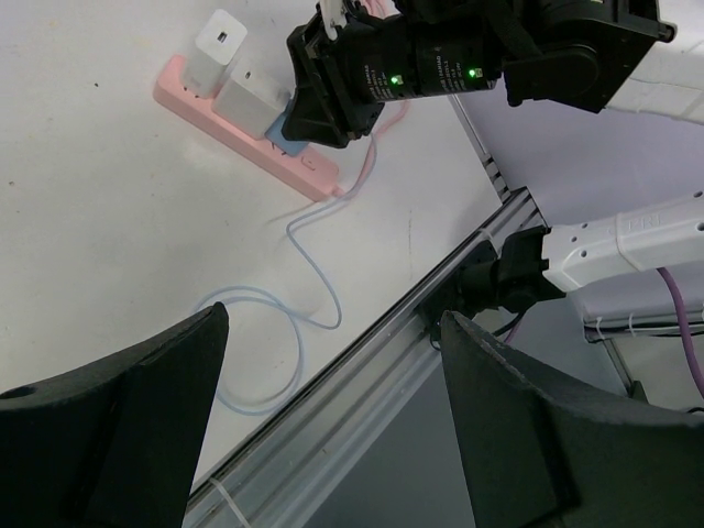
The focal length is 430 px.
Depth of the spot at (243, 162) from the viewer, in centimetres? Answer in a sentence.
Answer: The depth of the spot at (243, 162) is 45.5 centimetres.
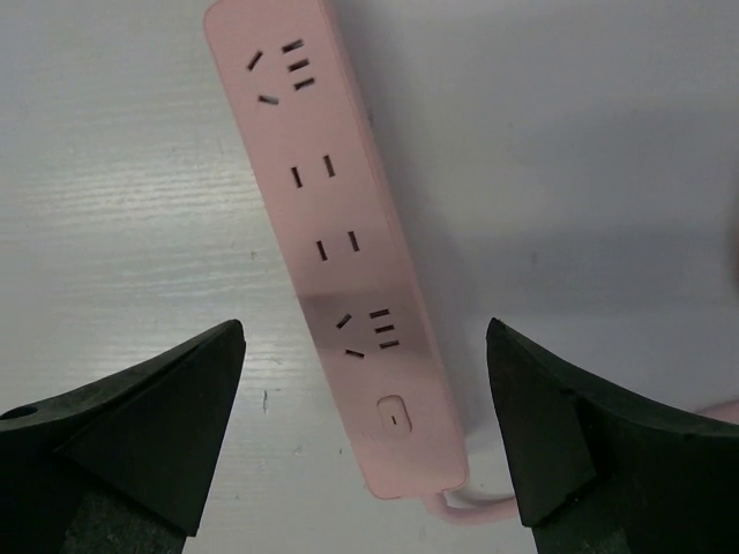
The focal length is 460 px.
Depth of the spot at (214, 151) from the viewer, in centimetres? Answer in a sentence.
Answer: The depth of the spot at (214, 151) is 19.1 centimetres.
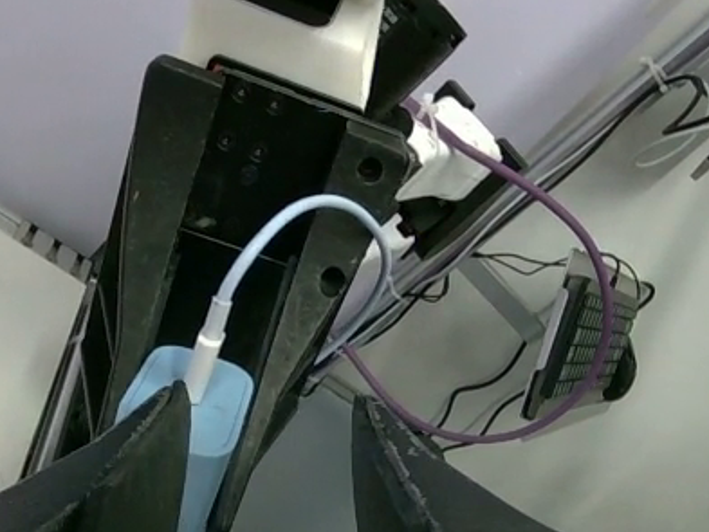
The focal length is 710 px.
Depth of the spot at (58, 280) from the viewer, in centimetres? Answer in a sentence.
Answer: The depth of the spot at (58, 280) is 71.0 centimetres.
